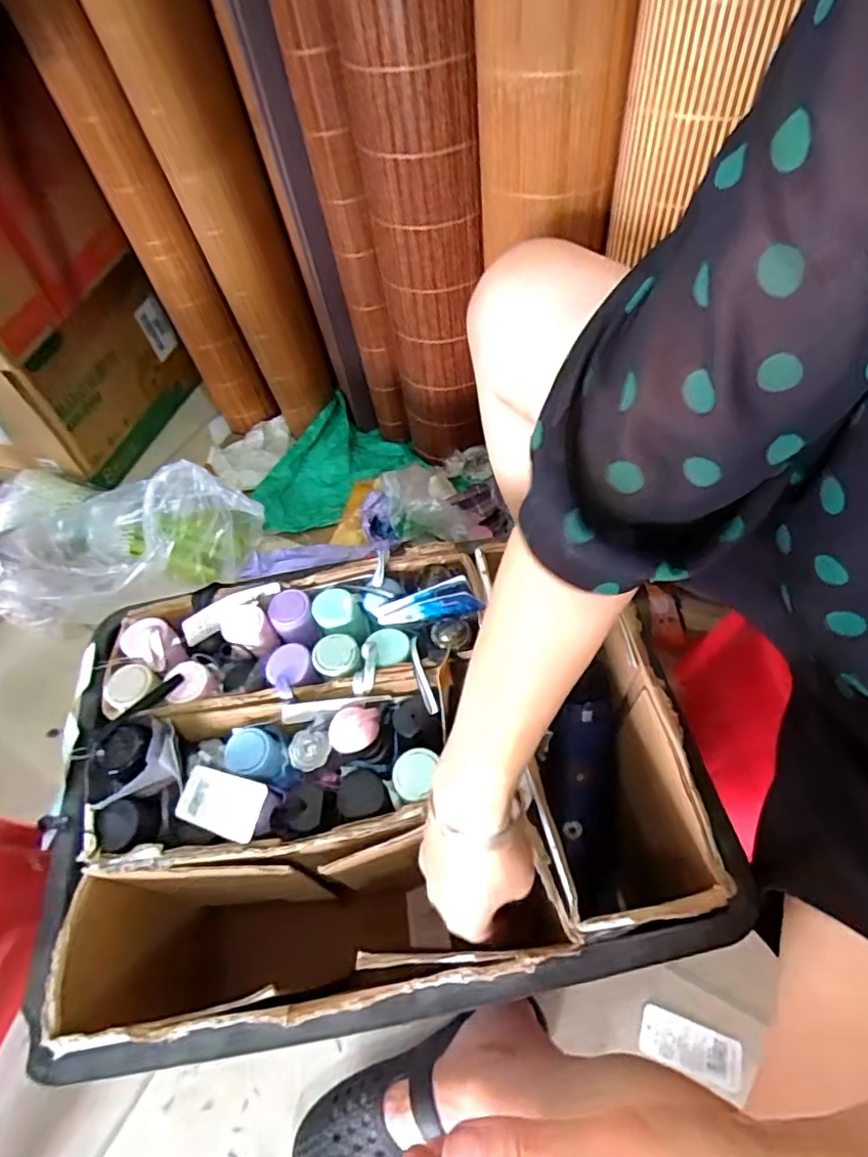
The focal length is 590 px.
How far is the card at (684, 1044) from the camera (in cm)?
57.0
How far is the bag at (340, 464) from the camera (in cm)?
99.2
